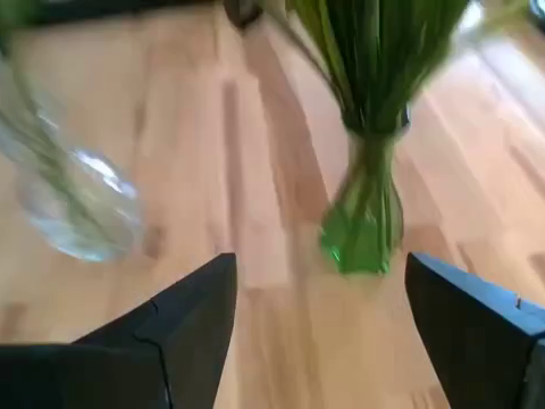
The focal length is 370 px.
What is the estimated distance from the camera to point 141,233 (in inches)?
13.00

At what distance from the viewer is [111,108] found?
0.452 m

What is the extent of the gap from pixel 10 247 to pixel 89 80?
0.259m

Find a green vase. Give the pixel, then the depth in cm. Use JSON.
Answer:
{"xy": [362, 232], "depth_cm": 25.3}

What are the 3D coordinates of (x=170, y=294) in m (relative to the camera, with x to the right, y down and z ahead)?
(-0.021, 0.019, 0.078)

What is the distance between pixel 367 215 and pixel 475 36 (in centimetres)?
38.8

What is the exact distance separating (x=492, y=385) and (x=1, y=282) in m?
0.363

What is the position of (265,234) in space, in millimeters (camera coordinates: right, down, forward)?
(-6, 25, 315)

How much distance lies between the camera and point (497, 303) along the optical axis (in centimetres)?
6.9

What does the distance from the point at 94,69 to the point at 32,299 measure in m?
0.339

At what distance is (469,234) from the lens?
292 millimetres

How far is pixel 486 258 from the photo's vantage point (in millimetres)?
277

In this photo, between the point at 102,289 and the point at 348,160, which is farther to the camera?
the point at 348,160

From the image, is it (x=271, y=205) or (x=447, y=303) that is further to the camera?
(x=271, y=205)

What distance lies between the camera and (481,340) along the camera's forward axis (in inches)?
2.69

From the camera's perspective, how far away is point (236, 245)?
1.018ft

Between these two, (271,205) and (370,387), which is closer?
(370,387)

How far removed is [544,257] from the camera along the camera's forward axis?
272 mm
